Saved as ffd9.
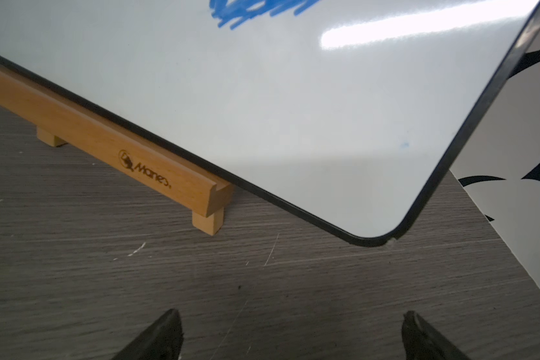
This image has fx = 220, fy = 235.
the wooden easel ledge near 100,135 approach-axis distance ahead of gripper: 79 millimeters
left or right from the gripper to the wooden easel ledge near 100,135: left
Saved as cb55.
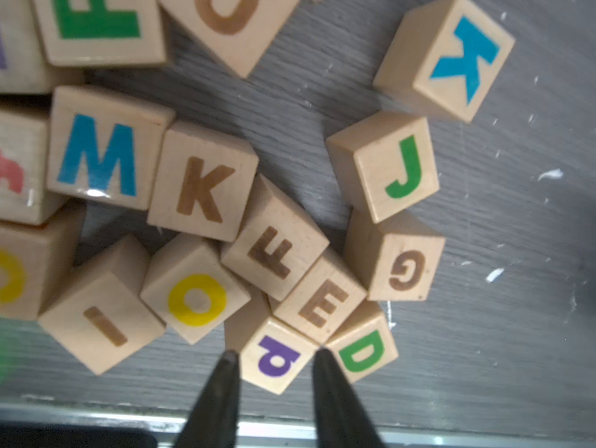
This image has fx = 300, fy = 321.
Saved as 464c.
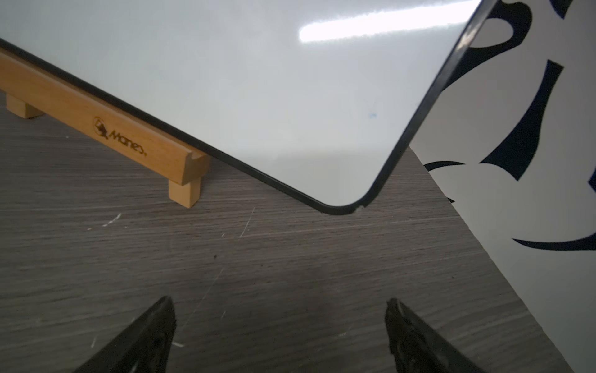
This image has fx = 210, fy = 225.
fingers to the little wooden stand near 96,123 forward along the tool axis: 68 millimeters
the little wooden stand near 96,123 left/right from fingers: 119 millimeters left
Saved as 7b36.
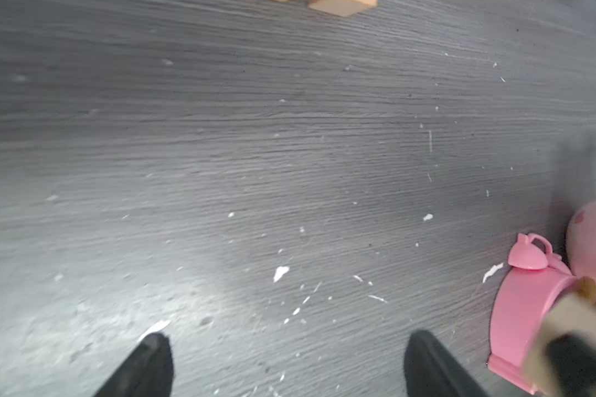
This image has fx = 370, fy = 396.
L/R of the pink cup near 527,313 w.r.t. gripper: right
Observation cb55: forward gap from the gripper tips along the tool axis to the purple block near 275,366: 19 millimeters
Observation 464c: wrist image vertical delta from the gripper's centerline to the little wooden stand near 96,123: 64 millimeters up
